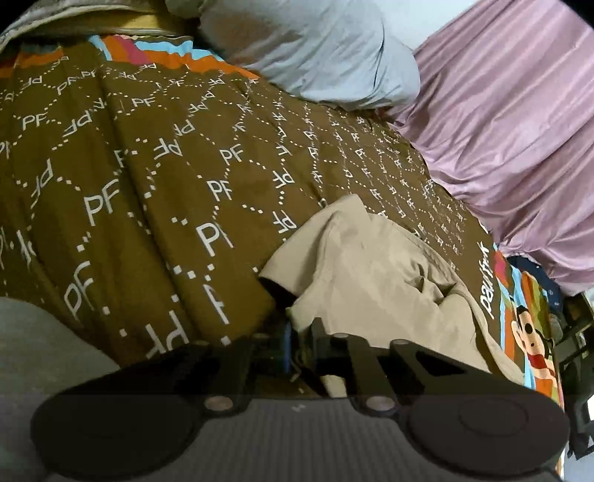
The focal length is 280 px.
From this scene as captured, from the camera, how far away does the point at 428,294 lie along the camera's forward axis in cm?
31.4

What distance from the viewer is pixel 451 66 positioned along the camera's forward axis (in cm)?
89.6

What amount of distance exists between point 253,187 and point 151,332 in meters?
0.200

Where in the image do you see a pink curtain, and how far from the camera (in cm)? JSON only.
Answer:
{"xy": [519, 148], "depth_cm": 83.8}

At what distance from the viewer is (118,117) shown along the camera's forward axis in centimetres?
17.7

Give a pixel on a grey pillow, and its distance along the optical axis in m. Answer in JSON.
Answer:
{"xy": [315, 48], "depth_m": 0.515}

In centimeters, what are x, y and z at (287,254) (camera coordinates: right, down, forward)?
(-1.0, -0.2, 22.1)

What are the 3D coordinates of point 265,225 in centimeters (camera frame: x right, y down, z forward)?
(-3.3, -2.9, 26.0)

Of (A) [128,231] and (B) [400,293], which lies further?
(B) [400,293]

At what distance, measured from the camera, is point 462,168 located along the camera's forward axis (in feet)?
3.069

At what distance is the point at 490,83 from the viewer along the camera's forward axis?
83.0cm

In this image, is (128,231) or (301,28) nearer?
(128,231)

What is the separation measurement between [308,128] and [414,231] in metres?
0.286

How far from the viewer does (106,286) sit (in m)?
0.125

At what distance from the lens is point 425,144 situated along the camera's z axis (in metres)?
1.082

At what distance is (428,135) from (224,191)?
1165 mm

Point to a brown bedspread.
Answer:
[148,167]

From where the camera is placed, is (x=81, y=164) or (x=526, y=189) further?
(x=526, y=189)

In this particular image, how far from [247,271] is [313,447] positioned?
16.9cm

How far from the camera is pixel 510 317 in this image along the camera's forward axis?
0.639 m

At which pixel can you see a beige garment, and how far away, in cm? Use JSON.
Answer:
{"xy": [371, 267], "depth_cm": 28.3}
